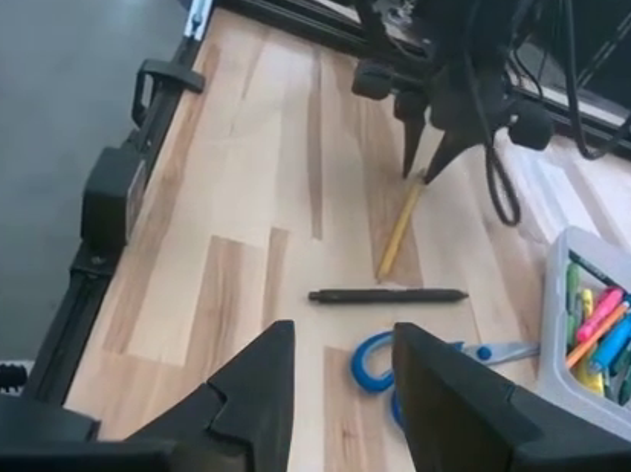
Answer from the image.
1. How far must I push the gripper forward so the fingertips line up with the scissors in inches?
9.3 inches
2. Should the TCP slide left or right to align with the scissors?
right
